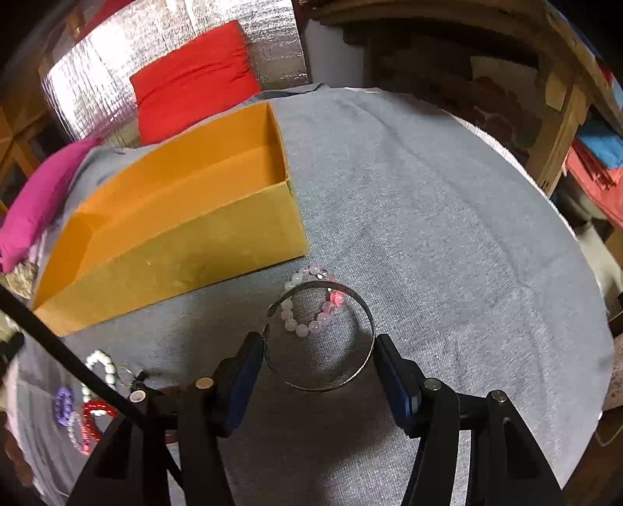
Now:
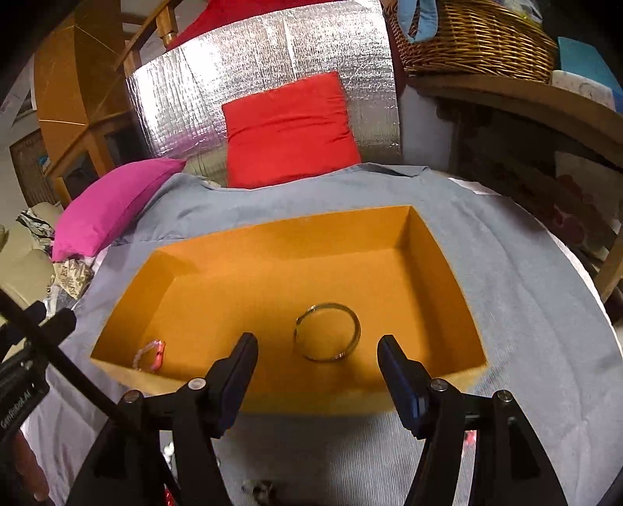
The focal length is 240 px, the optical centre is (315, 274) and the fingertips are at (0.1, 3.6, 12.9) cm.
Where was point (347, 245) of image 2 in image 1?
[219, 154]
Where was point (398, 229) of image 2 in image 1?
[261, 126]
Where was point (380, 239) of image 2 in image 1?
[248, 140]
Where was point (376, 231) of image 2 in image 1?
[242, 133]
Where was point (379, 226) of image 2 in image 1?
[243, 128]
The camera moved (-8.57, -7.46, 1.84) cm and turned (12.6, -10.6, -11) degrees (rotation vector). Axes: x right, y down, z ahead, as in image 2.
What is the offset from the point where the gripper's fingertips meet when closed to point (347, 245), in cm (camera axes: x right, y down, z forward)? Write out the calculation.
Match in image 1: (219, 154)
Lens distortion: too large to triangulate
Estimated depth ≈ 29.1 cm
Right of the camera = (x − centre x) × depth ÷ focal length = (347 − 315) × 29.1 ÷ 240 = 3.9 cm
Down from the camera = (y − centre y) × depth ÷ focal length = (245 − 274) × 29.1 ÷ 240 = -3.5 cm
From the fingertips = (right, down, depth) − fingertips = (3.9, -3.5, 29.1) − (0.1, 3.6, 12.9) = (3.8, -7.1, 16.2) cm
Between the fingers? no
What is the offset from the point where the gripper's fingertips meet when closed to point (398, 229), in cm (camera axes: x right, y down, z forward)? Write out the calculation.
Match in image 1: (261, 126)
Lens distortion: too large to triangulate
Estimated depth ≈ 27.1 cm
Right of the camera ≈ 9.9 cm
Down from the camera ≈ -5.5 cm
From the fingertips = (right, down, depth) − fingertips = (9.9, -5.5, 27.1) − (0.1, 3.6, 12.9) = (9.8, -9.1, 14.2) cm
Between the fingers? no
